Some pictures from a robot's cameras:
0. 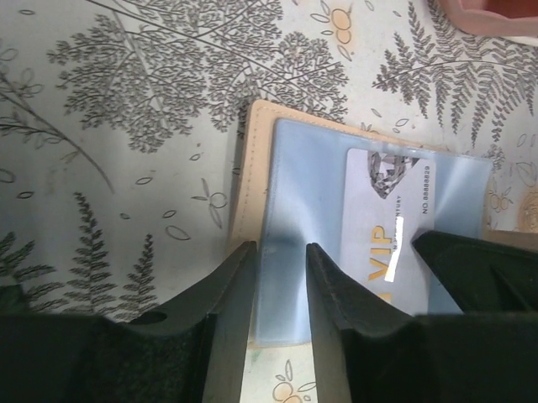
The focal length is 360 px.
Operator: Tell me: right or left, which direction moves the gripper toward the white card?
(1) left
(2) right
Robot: 2
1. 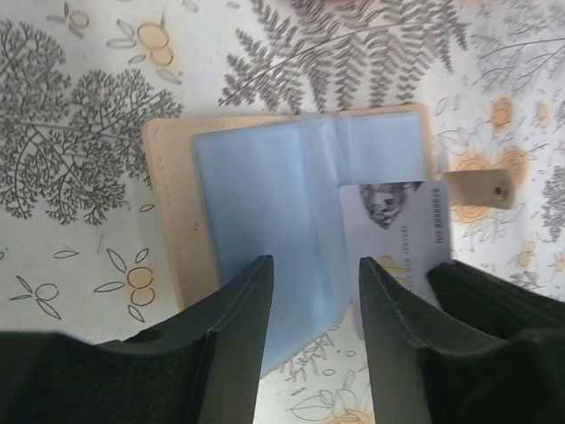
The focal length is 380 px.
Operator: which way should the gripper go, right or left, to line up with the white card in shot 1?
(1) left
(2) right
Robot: 2
